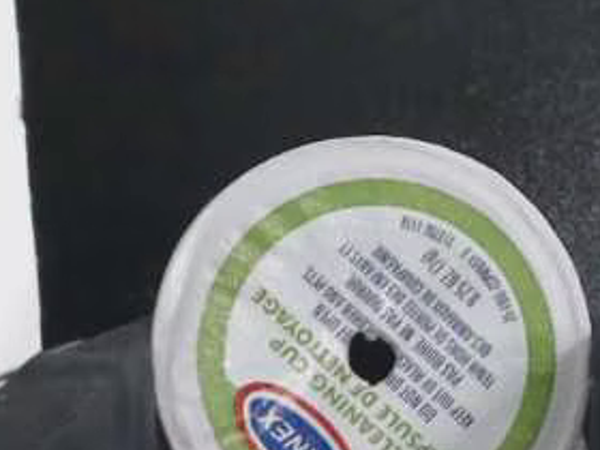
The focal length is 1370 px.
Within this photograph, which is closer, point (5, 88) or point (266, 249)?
point (266, 249)

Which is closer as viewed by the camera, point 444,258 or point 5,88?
point 444,258

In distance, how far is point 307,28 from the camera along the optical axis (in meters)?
0.210

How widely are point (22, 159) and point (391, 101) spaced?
0.180 feet

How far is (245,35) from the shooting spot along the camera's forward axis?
0.210 meters

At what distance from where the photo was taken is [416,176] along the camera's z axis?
124mm

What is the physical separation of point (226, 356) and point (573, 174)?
0.303 feet

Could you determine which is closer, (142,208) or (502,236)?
(502,236)

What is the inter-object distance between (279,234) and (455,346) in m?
0.019

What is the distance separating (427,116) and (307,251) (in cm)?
8.5

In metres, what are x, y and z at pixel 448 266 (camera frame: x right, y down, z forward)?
(0.014, 0.004, 0.124)

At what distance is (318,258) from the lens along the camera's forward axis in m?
0.124

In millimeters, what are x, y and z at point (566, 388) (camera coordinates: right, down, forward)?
(24, 15, 123)

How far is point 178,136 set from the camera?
8.14 inches

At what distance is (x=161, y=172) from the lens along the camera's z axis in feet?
0.674

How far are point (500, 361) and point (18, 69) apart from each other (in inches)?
4.30

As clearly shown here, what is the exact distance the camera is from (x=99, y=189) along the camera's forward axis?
205 mm

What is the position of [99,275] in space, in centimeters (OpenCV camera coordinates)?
(-2.9, 0.7, 20.2)

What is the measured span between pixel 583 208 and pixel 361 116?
36 mm

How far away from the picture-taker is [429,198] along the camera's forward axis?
12.4 centimetres

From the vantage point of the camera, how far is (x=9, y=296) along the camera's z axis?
20.0 cm
